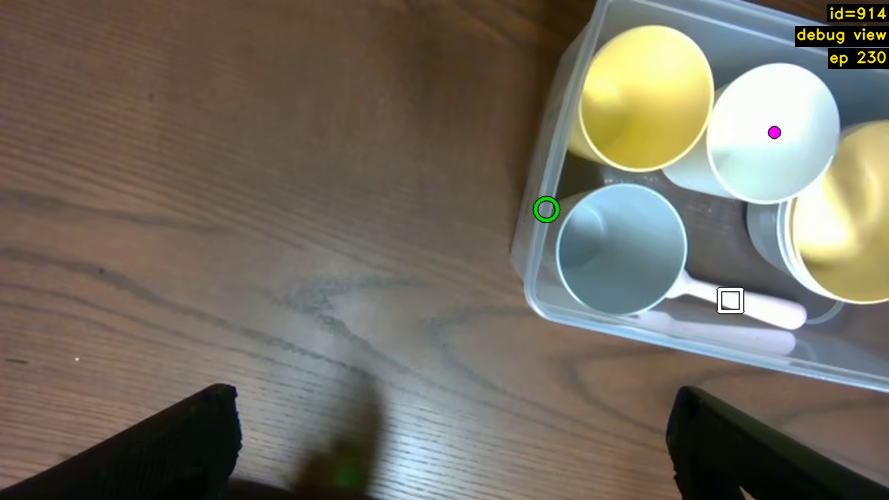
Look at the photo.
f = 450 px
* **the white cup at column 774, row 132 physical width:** 7.2 cm
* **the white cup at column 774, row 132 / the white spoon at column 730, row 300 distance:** 14.1 cm
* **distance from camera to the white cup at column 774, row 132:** 26.5 cm
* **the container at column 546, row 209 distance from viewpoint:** 24.2 cm
